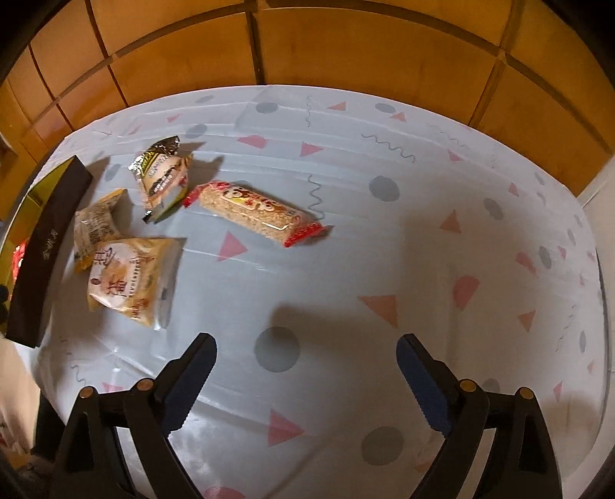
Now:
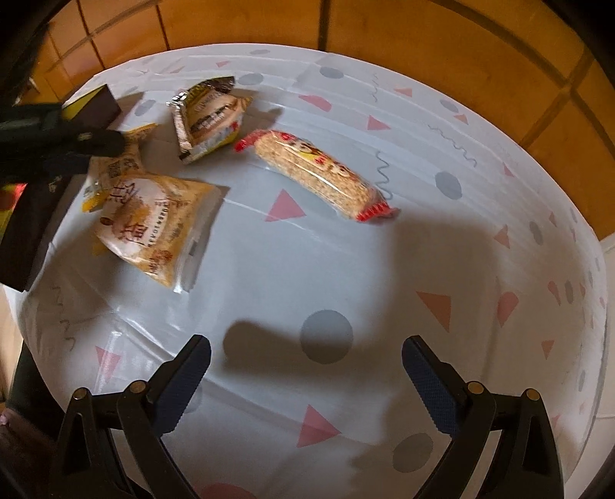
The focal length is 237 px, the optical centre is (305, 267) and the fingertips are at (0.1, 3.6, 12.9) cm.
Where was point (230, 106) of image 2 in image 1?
[175, 167]
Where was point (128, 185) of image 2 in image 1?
[107, 249]
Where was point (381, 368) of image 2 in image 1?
[333, 371]
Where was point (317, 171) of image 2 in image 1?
[248, 212]
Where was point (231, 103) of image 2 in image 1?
[176, 164]
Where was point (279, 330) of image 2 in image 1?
[237, 349]
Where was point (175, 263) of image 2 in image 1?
[152, 307]
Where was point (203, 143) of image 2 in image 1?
[159, 204]
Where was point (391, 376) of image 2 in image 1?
[344, 377]
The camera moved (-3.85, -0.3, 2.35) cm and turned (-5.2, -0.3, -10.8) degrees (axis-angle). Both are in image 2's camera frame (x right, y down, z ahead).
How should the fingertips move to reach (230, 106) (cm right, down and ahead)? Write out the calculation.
Same point in image 1: (175, 167)
Lens distortion: too large to triangulate
Estimated depth ≈ 14.4 cm
Right of the camera ≈ -5.8 cm
Down from the camera ≈ -12.4 cm
From the fingertips = (right, down, depth) - fingertips = (-5.8, -12.4, 14.4) - (0.1, 3.6, 12.9) = (-5.9, -16.0, 1.5) cm
Would the fingertips close on that exact spot? no
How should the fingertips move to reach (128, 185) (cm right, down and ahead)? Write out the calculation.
Same point in image 1: (107, 249)
Lens distortion: too large to triangulate
Estimated depth ≈ 12.1 cm
Right of the camera ≈ -12.2 cm
Down from the camera ≈ -5.6 cm
From the fingertips = (right, down, depth) - fingertips = (-12.2, -5.6, 12.1) - (0.1, 3.6, 12.9) = (-12.3, -9.2, -0.8) cm
Would the fingertips close on that exact spot? no
